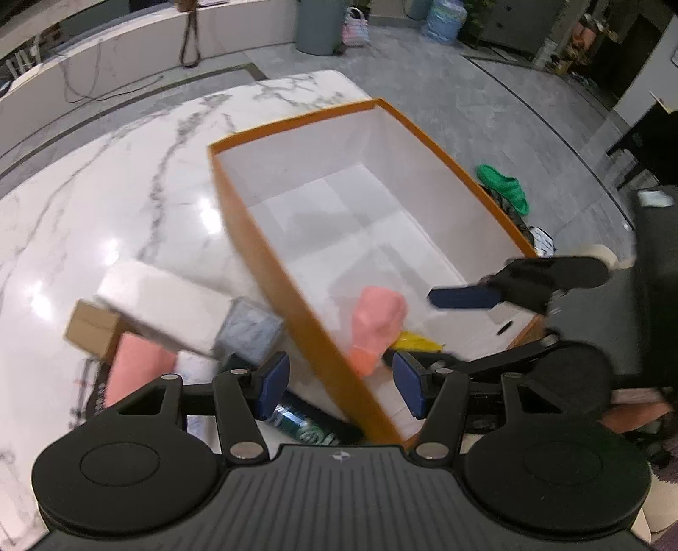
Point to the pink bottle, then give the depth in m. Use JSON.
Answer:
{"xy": [375, 329], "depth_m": 0.268}

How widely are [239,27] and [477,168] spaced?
1.35 m

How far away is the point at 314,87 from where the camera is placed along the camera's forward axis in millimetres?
506

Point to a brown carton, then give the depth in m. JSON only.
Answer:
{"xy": [91, 329], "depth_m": 0.213}

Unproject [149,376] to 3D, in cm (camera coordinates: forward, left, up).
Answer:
(22.3, 16.0, -7.9)

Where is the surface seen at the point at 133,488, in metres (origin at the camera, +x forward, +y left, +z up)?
(0.041, 0.039, -0.039)

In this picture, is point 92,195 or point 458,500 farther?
point 92,195

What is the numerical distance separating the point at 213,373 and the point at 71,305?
20.6 cm

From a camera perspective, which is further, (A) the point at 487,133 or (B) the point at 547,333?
(A) the point at 487,133

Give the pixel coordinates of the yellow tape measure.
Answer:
[418,341]

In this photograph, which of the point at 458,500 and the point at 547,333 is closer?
the point at 458,500

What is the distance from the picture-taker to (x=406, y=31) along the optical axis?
1.79m

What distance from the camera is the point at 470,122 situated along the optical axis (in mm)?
1274

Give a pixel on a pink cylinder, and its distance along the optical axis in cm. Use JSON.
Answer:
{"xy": [136, 373], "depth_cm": 21.4}

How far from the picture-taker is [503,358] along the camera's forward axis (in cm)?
13.3

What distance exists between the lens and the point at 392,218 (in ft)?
1.26

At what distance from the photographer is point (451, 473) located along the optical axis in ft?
0.17

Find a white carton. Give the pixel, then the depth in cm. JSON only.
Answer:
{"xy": [170, 305], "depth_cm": 26.5}

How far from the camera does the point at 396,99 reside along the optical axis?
124.2 centimetres

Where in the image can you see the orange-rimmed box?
(271, 254)

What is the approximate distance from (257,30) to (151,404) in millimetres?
1810

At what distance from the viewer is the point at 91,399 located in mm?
216

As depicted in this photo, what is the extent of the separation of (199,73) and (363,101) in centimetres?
135.4
